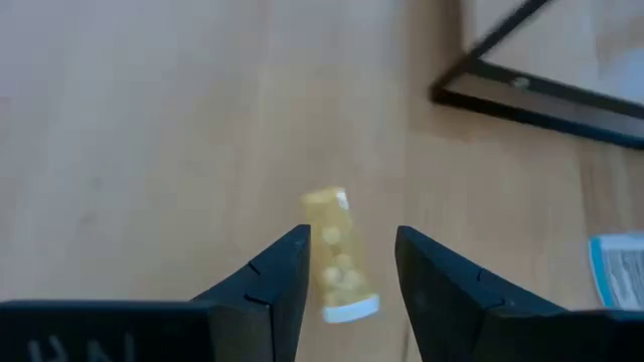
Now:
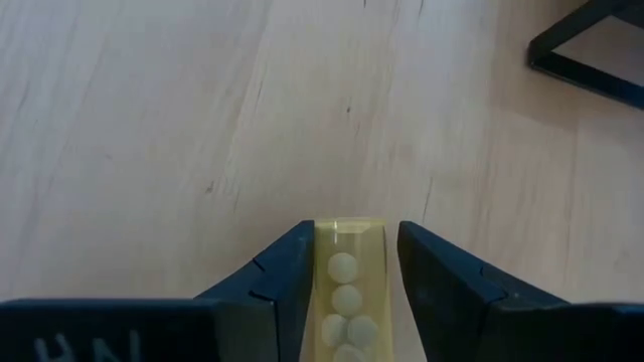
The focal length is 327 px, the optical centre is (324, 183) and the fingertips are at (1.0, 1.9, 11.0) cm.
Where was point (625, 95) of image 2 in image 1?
[504, 114]
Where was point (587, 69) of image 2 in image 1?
[469, 100]
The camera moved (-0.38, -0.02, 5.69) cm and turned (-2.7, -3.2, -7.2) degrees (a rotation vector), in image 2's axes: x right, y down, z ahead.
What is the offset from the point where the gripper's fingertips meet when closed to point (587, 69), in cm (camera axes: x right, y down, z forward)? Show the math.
Same point in image 1: (469, 100)
Lens distortion: small
Corrected for the turn = (469, 100) rotated by (2.7, 3.2, 7.2) degrees = (504, 102)
Shift in x = 504 − 587 = -83 px
Pixels from centre = 504 − 324 = 180 px
Depth = (focal length × move right − pixels from centre × move ahead) / shift = (327 × (-0.38) − 180 × 5.69) / (-83) = (-124.26 − 1024.2) / (-83) = -1148.46 / (-83) = 13.8 cm
Right of the camera ≈ 11.3 cm
Down from the camera ≈ -4.9 cm
From the fingertips = (right, down, depth) − fingertips = (11.3, -4.9, 13.8) − (1.0, 1.9, 11.0) = (10.3, -6.8, 2.8) cm
Between the fingers? no
